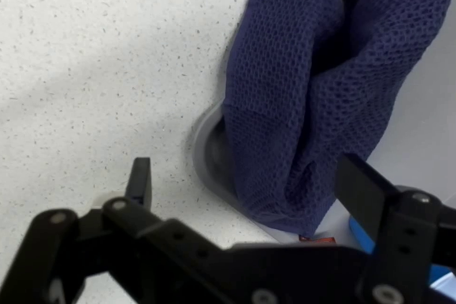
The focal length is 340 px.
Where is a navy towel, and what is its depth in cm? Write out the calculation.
Position in the image: (327, 52)
Opposite edges: (230, 55), (392, 105)
Apparent size = √((392 - 230)² + (105 - 55)²) = 170 px
Actual size ≈ 12.7 cm
Depth = focal length · actual size / apparent size = 340 · 12.7 / 170 = 25.4 cm
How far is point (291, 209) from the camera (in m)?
0.24
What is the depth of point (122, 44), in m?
0.28
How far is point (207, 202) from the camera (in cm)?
35.5
